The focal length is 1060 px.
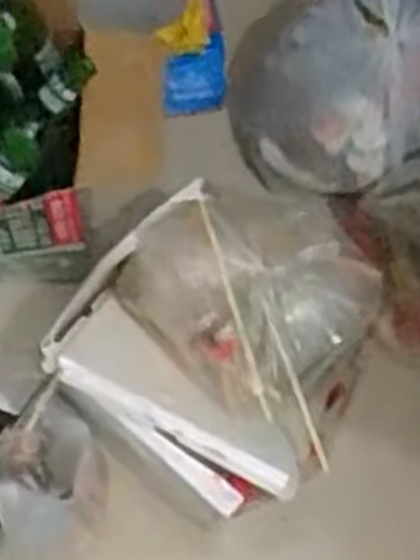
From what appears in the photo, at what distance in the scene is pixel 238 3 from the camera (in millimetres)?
1451

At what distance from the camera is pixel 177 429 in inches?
40.70

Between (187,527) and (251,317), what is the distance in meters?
0.31

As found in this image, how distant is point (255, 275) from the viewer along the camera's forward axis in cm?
99.9

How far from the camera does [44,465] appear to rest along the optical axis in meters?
0.98

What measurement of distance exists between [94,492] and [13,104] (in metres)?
0.39

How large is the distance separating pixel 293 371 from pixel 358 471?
258 mm

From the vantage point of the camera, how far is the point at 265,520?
3.939 feet

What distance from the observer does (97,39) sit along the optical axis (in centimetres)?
113.0

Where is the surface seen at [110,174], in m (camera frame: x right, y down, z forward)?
(-0.115, -0.120, 1.254)

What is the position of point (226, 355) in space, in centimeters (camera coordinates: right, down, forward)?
(1.6, 7.5, 105.4)

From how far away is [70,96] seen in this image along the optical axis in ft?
3.40

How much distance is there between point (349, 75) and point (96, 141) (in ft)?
0.95

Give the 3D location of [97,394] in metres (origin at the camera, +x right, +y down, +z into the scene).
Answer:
(-0.109, 0.111, 1.027)

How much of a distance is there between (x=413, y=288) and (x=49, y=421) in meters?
0.43

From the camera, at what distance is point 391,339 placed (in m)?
1.22

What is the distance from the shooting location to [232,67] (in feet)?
4.71

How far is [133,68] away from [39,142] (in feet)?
0.59
